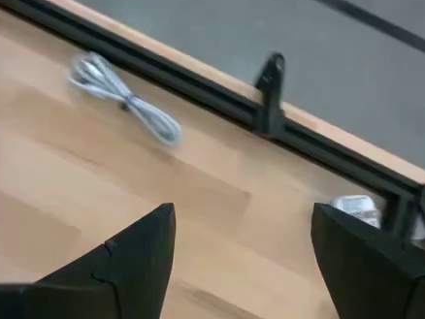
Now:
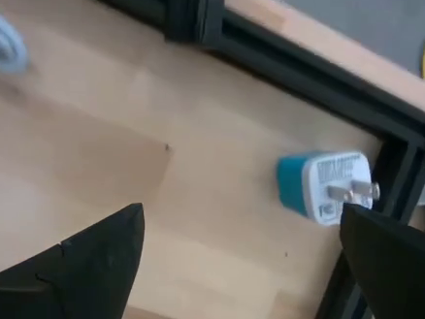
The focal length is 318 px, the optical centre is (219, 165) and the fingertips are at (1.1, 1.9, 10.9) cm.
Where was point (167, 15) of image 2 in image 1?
[254, 120]
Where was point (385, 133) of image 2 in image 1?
[386, 191]
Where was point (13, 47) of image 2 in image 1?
[176, 134]
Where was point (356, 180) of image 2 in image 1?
[364, 210]
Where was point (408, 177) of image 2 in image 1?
[404, 219]
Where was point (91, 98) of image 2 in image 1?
[207, 163]
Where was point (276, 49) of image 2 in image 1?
[314, 139]
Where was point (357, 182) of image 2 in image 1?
[364, 212]
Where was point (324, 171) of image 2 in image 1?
[345, 204]
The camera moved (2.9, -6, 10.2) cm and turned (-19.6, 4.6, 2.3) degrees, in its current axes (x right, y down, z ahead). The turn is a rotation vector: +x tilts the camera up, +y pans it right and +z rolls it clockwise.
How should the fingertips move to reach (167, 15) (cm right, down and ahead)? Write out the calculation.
Same point in image 1: (254, 120)
Lens distortion: small
With the camera's turn undone = (254, 120) rotated by (19.6, -4.6, -2.3) degrees = (226, -2)
Shift in x = 226 - 167 = 59 px
Pixels from centre = 226 - 219 = 7 px
Depth = (focal length * move right - pixels from centre * move ahead) / shift = (318 * 2.9 - 7 * 10.2) / 59 = (922.2 - 71.4) / 59 = 850.8 / 59 = 14.4 cm
Right of the camera = (x - centre x) * depth / focal length = (167 - 219) * 14.4 / 318 = -2.4 cm
Down from the camera = (y - centre y) * depth / focal length = (15 - 165) * 14.4 / 318 = -6.8 cm
From the fingertips = (right, down, depth) - fingertips = (-2.4, -6.8, 14.4) - (1.1, 1.9, 10.9) = (-3.5, -8.7, 3.5) cm
Would closing now pinch that exact spot? no
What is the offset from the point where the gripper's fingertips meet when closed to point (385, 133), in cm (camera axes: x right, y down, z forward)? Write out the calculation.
Same point in image 1: (386, 191)
Lens distortion: small
With the camera's turn undone = (386, 191) rotated by (19.6, -4.6, -2.3) degrees = (358, 75)
Shift in y = 75 - 133 = -58 px
Pixels from centre = 75 - 165 = -90 px
Depth = (focal length * move down - pixels from centre * move ahead) / shift = (318 * (-6) - (-90) * 10.2) / (-58) = (-1908 - (-918)) / (-58) = -990 / (-58) = 17.1 cm
Right of the camera = (x - centre x) * depth / focal length = (385 - 219) * 17.1 / 318 = 8.9 cm
Down from the camera = (y - centre y) * depth / focal length = (133 - 165) * 17.1 / 318 = -1.7 cm
From the fingertips = (right, down, depth) - fingertips = (8.9, -1.7, 17.1) - (1.1, 1.9, 10.9) = (7.8, -3.6, 6.2) cm
Would closing now pinch that exact spot? no
